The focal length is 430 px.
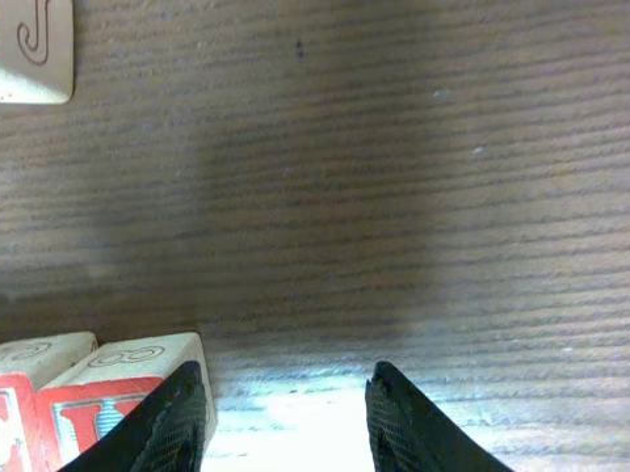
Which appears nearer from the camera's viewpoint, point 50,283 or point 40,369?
point 40,369

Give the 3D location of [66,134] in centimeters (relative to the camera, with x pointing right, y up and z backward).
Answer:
(-6.9, 2.8, -11.3)

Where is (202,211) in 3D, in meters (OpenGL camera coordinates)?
(-0.031, 0.007, -0.115)

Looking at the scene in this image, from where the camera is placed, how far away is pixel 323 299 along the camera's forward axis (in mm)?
117

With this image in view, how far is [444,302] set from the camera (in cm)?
11.7

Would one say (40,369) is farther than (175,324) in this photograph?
No

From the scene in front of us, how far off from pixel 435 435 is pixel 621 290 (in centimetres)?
8.3

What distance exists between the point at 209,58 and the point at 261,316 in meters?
0.071

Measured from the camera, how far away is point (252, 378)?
0.119 m

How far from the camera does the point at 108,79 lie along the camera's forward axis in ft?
0.365

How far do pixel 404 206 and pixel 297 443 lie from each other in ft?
0.239

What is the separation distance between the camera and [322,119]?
0.113 m

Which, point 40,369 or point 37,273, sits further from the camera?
point 37,273

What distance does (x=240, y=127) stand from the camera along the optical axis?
0.113 m

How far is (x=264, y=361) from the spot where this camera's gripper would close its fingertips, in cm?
2.4

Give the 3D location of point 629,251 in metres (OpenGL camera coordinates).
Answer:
(0.081, -0.004, -0.116)

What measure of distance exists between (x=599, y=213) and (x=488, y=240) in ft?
0.094

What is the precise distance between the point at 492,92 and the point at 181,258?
0.093 m

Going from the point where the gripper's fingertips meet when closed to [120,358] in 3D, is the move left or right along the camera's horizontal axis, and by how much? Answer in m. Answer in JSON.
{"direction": "left", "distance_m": 0.040}

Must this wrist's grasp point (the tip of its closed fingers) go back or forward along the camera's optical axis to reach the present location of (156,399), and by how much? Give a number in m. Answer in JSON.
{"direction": "back", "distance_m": 0.020}

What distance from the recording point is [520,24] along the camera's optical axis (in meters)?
0.111

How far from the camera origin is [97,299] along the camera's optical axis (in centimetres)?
11.7

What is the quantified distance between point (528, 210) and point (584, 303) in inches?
1.15

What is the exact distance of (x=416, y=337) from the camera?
118mm

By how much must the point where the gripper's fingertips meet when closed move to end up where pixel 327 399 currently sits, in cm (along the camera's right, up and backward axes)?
(1.2, -1.2, -2.4)
